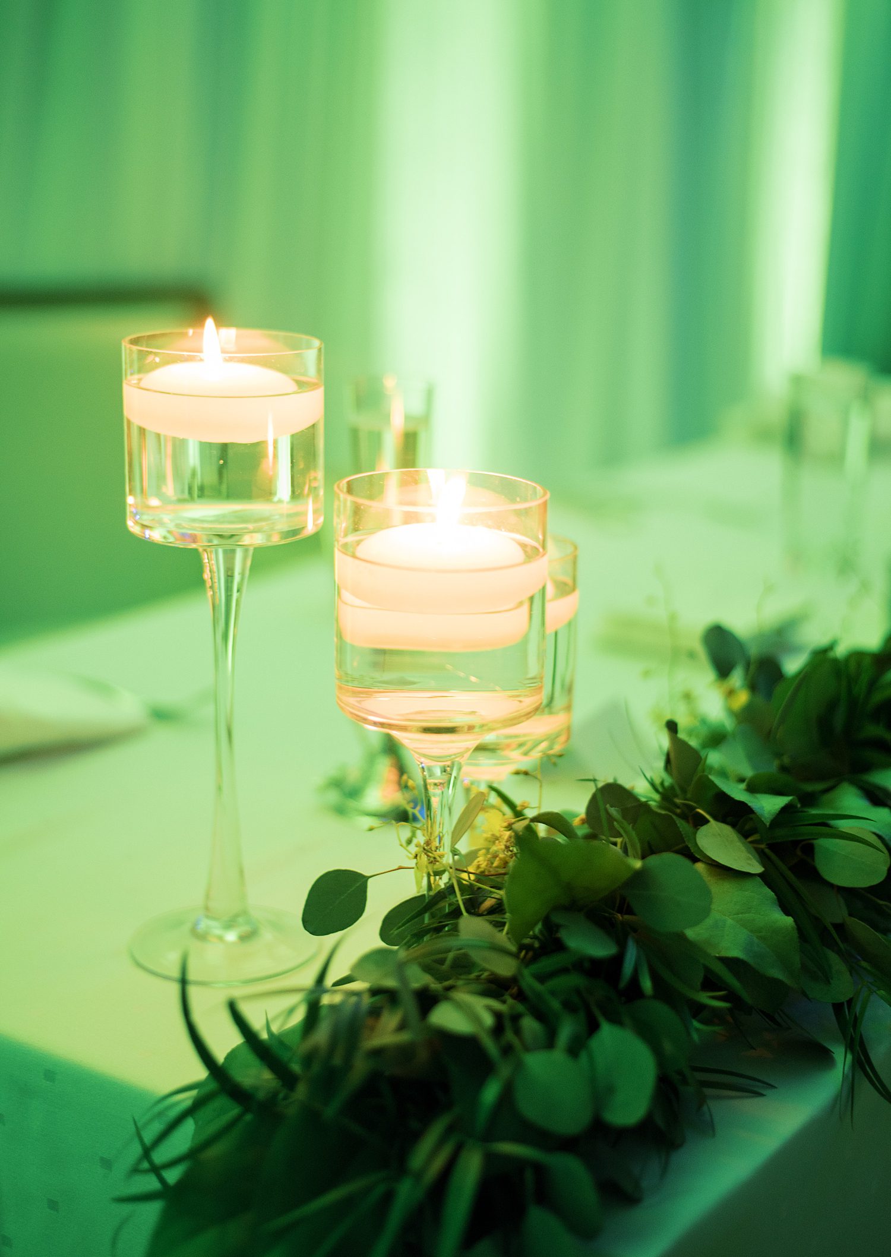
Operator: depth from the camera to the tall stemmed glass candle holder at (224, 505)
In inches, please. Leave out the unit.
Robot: 34.5
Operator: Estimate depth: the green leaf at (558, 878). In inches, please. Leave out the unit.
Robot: 29.3
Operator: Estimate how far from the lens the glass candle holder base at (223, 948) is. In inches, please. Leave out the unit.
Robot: 36.9
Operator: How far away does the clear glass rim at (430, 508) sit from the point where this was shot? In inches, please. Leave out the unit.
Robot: 32.4
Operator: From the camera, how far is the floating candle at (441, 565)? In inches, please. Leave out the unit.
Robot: 31.0
